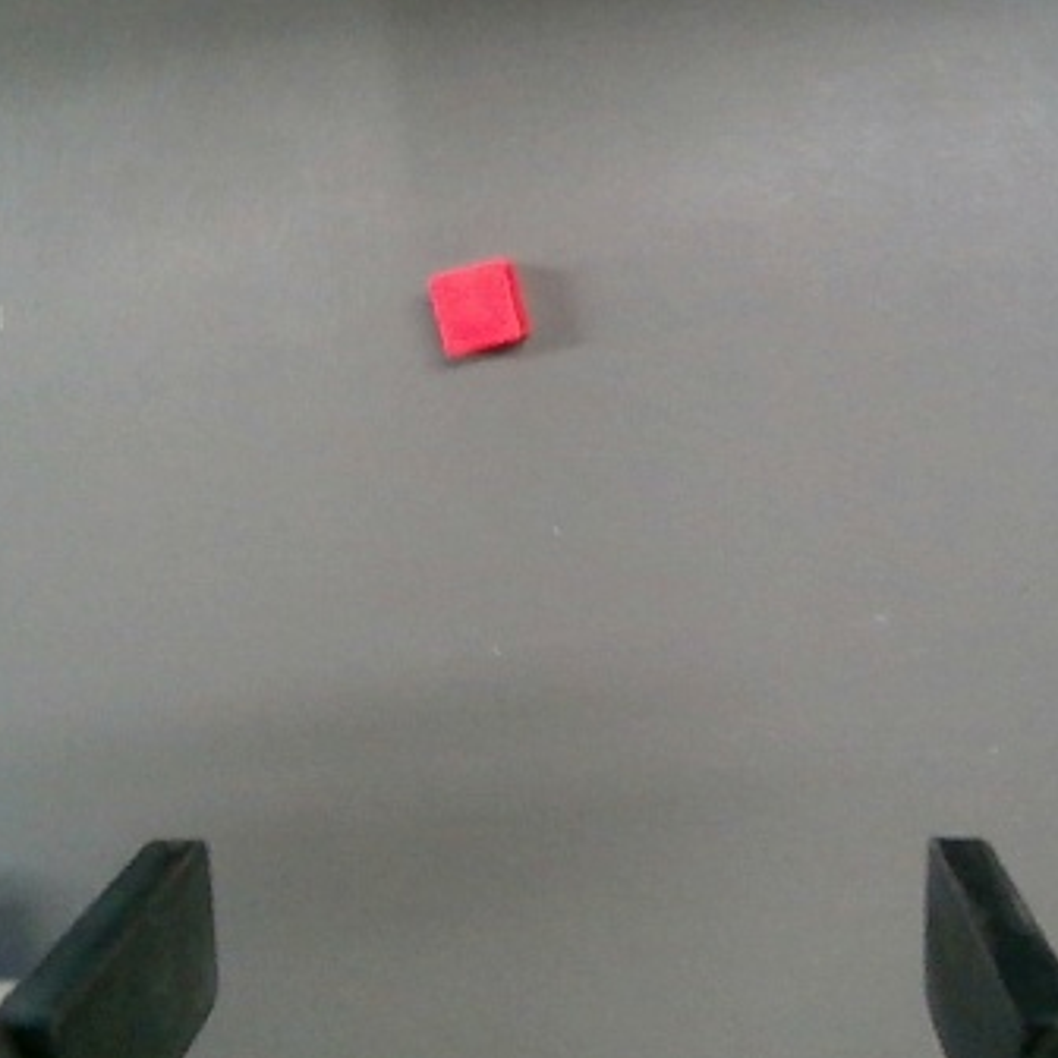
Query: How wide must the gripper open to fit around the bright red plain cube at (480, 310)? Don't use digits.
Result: four centimetres
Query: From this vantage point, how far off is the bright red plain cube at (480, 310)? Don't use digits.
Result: fifty-seven centimetres
